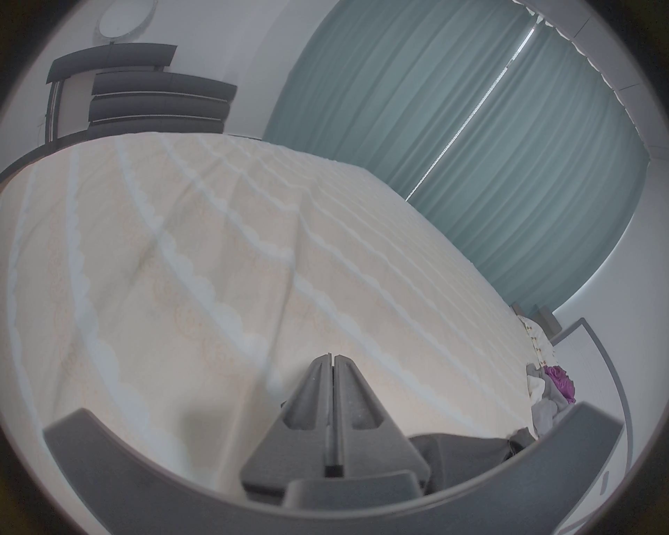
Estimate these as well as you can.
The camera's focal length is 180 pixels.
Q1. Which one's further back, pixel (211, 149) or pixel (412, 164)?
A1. pixel (412, 164)

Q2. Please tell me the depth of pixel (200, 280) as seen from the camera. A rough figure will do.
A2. roughly 0.11 m

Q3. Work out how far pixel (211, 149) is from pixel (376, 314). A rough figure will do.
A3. roughly 0.37 m

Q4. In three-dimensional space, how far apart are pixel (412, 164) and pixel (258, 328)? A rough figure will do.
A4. roughly 1.46 m

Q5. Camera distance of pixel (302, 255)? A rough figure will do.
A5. roughly 0.19 m

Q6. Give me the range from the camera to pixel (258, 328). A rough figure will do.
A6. roughly 0.11 m

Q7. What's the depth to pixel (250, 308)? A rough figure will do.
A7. roughly 0.12 m

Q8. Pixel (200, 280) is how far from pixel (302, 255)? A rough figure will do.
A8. roughly 0.10 m

